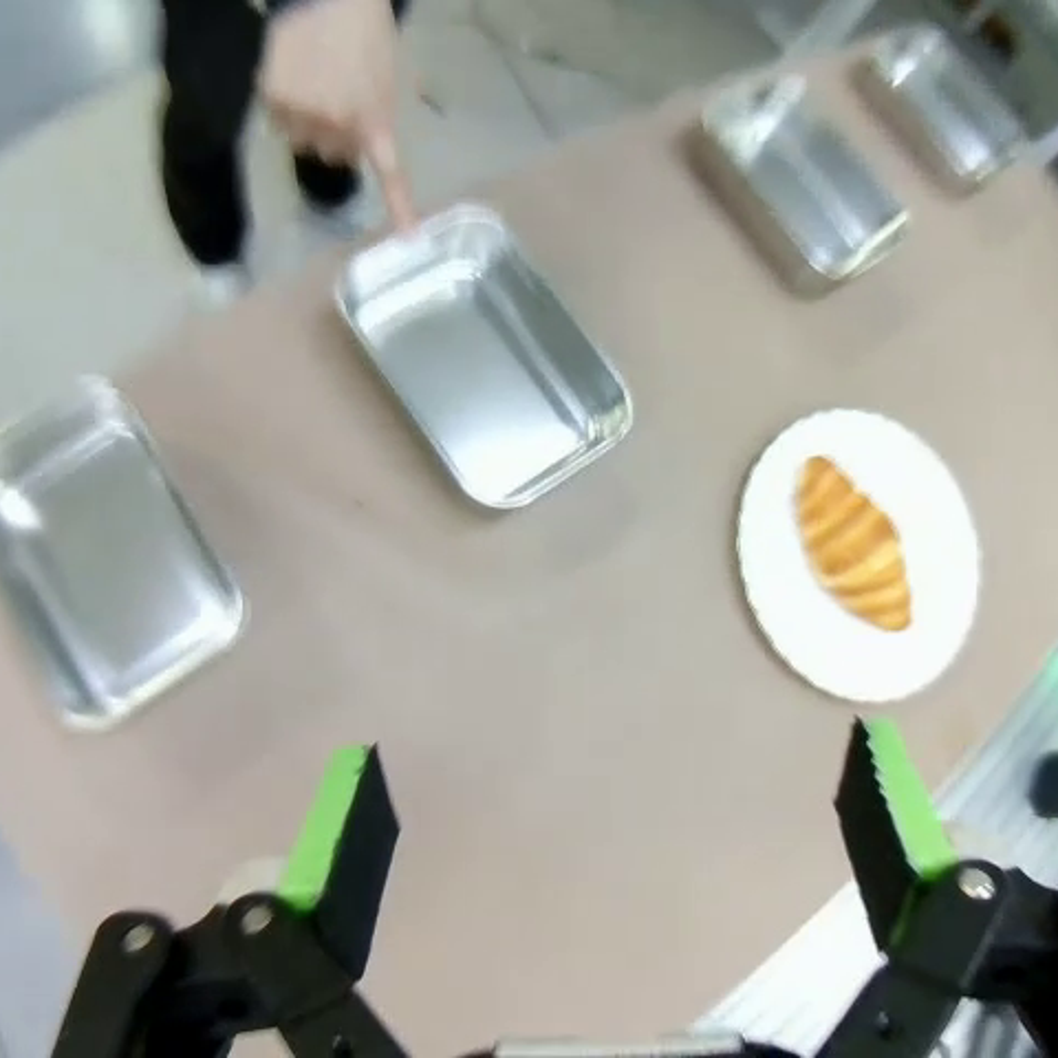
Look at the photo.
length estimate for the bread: 13.1 cm
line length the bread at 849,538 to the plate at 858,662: 9.2 cm
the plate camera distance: 55.4 cm
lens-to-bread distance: 54.6 cm
